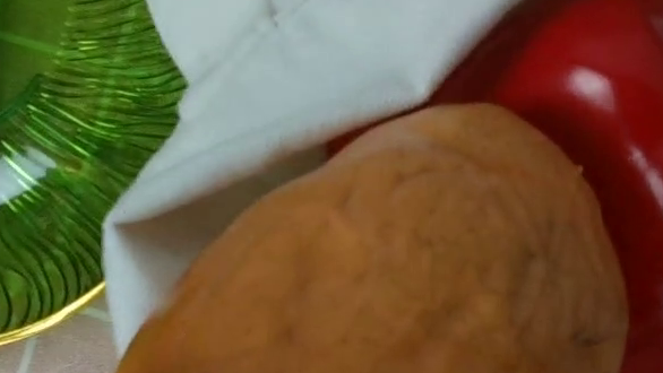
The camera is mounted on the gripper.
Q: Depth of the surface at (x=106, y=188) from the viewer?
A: about 11.0 in
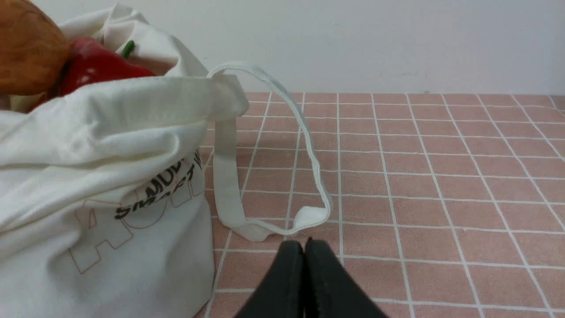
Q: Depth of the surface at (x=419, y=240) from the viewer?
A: about 13.4 in
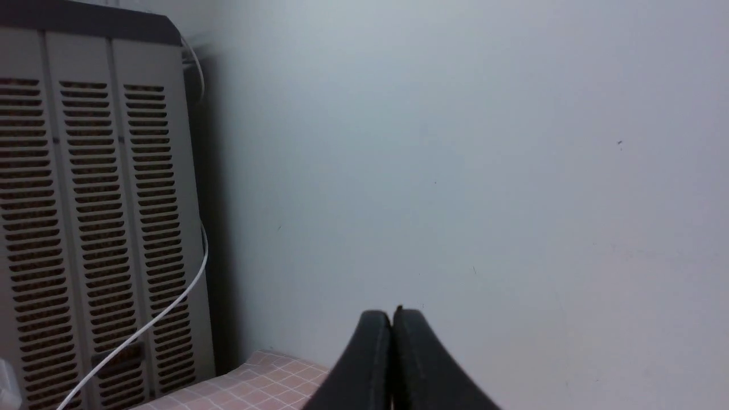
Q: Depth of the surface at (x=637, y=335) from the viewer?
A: about 21.1 in
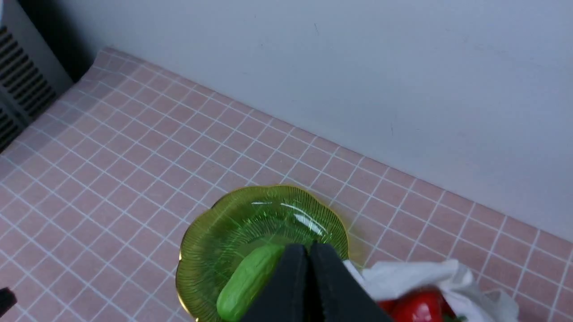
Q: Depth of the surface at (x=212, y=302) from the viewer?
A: about 19.9 in
